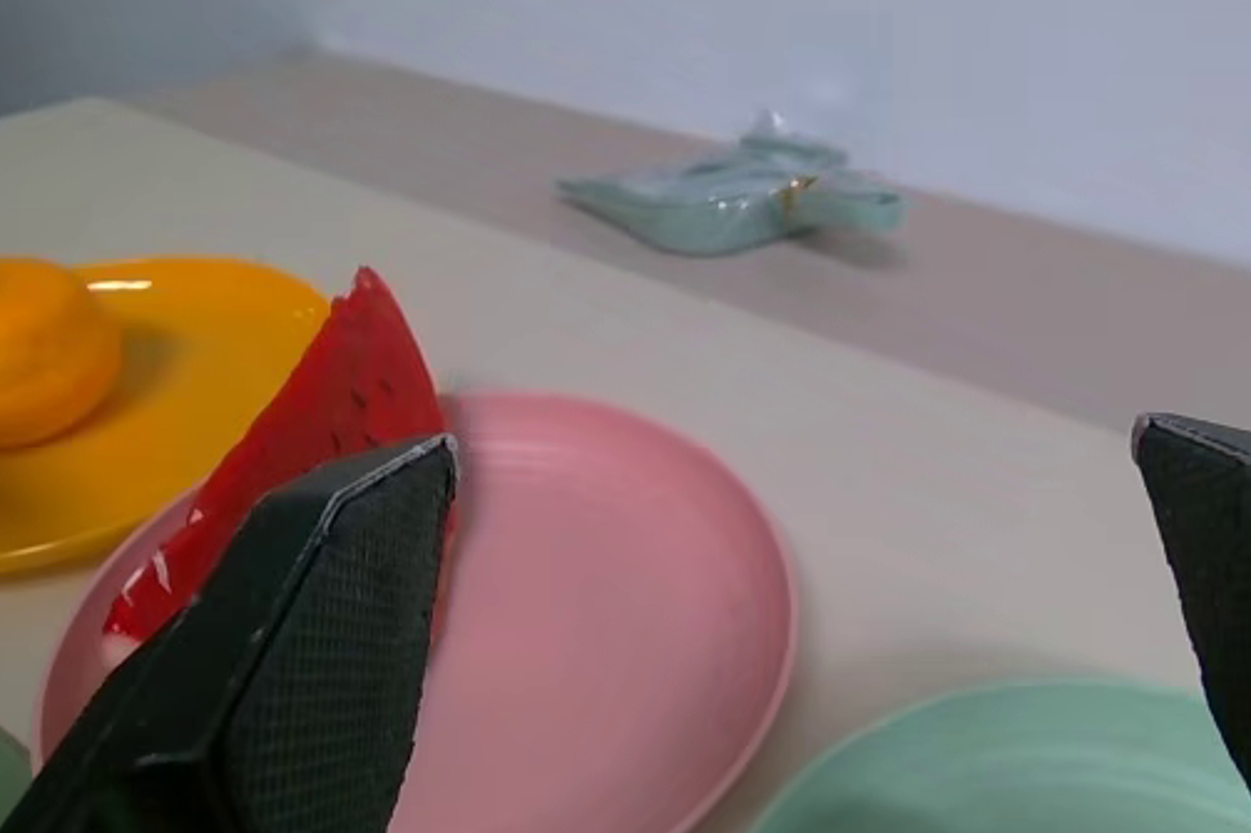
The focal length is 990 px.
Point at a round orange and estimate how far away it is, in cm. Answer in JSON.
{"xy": [6, 346], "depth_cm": 34.1}
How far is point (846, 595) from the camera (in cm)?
29.5
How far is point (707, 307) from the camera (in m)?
0.464
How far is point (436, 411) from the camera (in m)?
0.327
